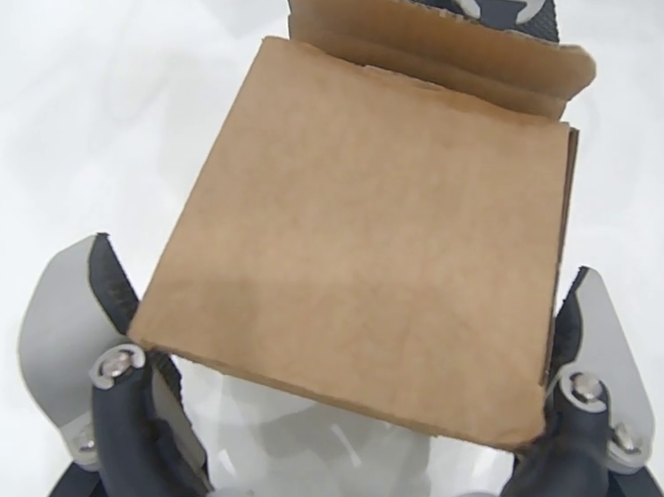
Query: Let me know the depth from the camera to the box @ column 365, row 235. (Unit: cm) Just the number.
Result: 9.2
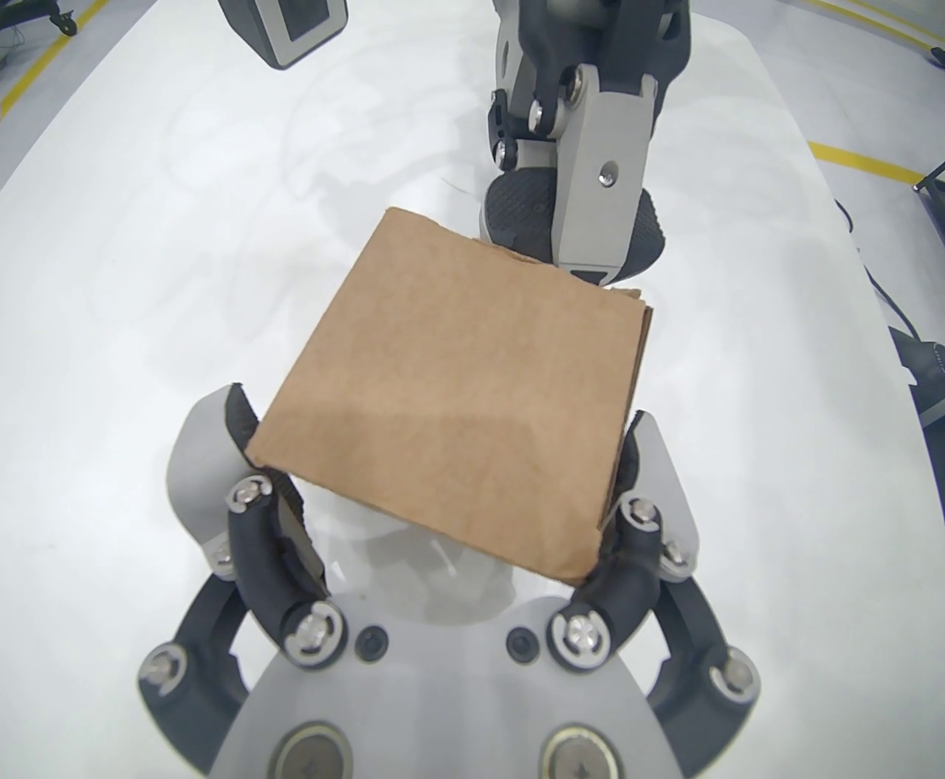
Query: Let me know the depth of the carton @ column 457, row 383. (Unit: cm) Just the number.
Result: 9.2
